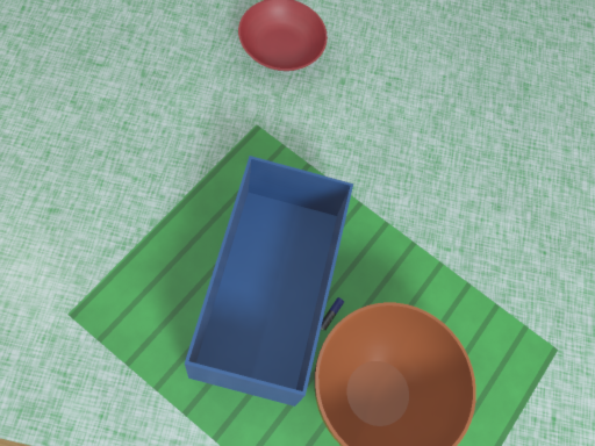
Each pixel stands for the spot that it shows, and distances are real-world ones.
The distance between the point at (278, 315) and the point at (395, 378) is 16 cm.
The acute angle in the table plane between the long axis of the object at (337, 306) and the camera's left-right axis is 56°.
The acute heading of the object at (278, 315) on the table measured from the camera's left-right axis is 76°.
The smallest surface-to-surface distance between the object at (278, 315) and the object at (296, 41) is 18 cm.
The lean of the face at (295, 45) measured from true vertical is 90°.
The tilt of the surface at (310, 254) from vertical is 90°.
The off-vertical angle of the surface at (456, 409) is 19°.
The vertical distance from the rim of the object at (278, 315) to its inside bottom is 9 cm.
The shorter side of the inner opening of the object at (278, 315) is 12 cm.
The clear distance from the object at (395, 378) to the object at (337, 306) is 3 cm.
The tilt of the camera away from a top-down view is 24°.
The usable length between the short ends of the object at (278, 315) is 24 cm.
